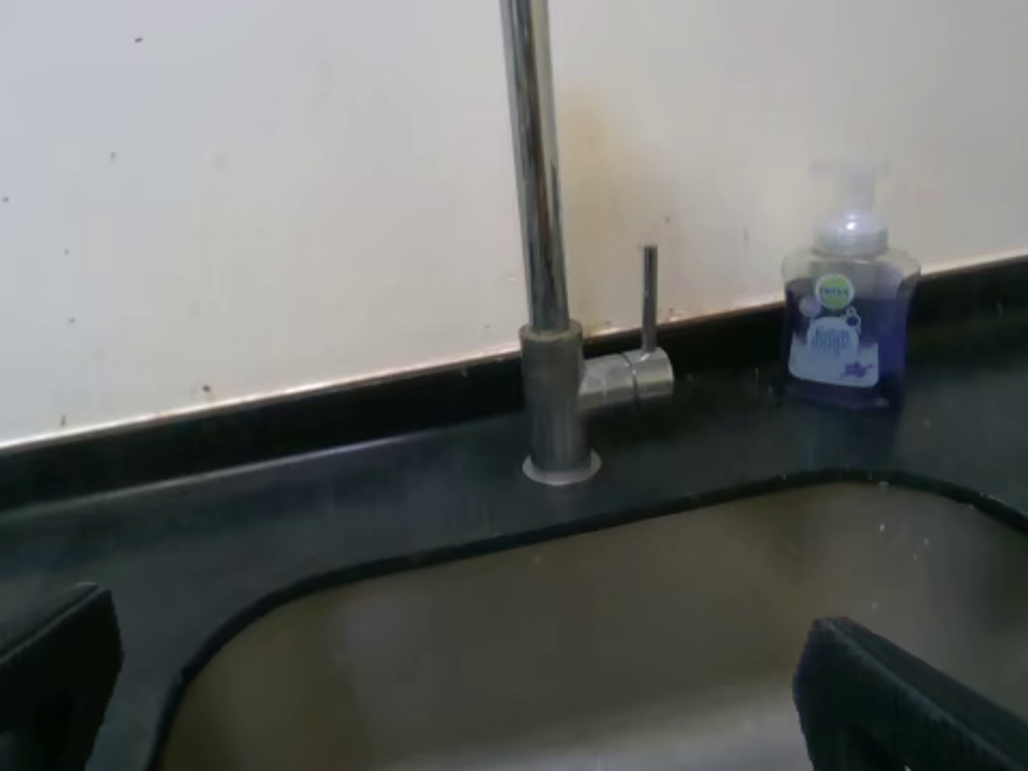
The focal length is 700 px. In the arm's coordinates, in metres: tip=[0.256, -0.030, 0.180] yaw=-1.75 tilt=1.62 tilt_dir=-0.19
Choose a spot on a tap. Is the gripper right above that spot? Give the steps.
Tap: pixel (540, 255)
Going straight down, the gripper lands: below the picture
Gap right in the picture ≈ 0.037 m
Gap up in the picture ≈ 0.320 m
Picture right, in the arm's axes = (cos(yaw), sin(yaw)) = (cos(-1.75), sin(-1.75)) = (-0.178, -0.984)
Picture up, in the arm's axes = (-sin(yaw), cos(yaw)) = (0.984, -0.178)
Move = gap right × picture right + gap up × picture up = 0.037 × (-0.178, -0.984) + 0.320 × (0.984, -0.178) = (0.308, -0.093) m
Goal = tip + move = (0.256, -0.030) + (0.308, -0.093) = (0.564, -0.123) m
Distance to move = √(0.308² + (-0.093)²) = 0.322 m
Lined up (within 0.02 m)? 0.322 ≥ 0.02, so no
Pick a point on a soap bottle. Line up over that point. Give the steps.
Soap bottle: pixel (844, 311)
Going straight down, the gripper lands: below the picture
Gap right in the picture ≈ 0.230 m
Gap up in the picture ≈ 0.366 m
Picture right, in the arm's axes = (cos(yaw), sin(yaw)) = (cos(-1.75), sin(-1.75)) = (-0.178, -0.984)
Picture up, in the arm's axes = (-sin(yaw), cos(yaw)) = (0.984, -0.178)
Move = gap right × picture right + gap up × picture up = 0.230 × (-0.178, -0.984) + 0.366 × (0.984, -0.178) = (0.319, -0.291) m
Goal = tip + move = (0.256, -0.030) + (0.319, -0.291) = (0.575, -0.321) m
Distance to move = √(0.319² + (-0.291)²) = 0.432 m
Lined up before the move (within 0.02 m)? 0.432 ≥ 0.02, so no
